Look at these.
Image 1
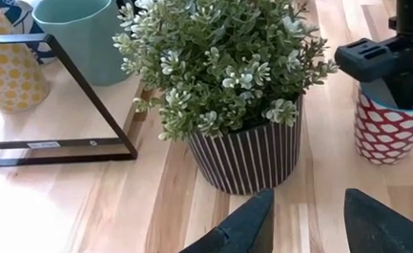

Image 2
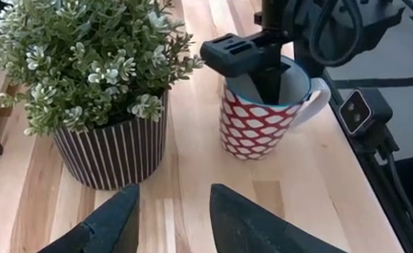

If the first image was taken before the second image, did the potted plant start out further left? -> no
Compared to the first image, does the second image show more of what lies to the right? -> yes
